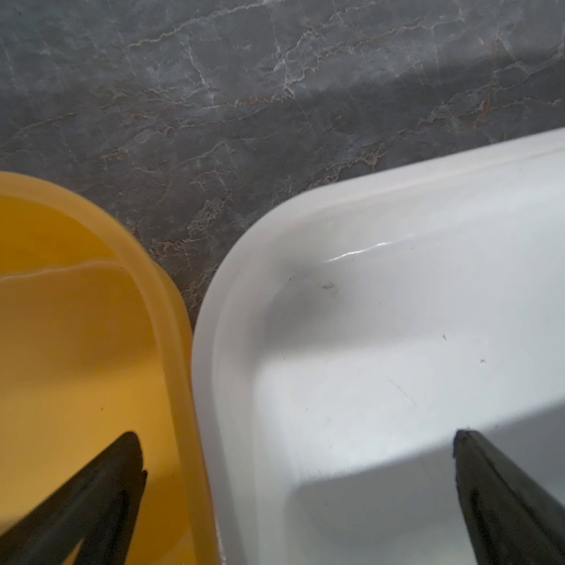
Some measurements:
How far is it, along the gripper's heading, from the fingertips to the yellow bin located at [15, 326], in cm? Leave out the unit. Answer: 5.0
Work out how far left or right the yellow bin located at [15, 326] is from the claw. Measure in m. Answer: left by 0.121
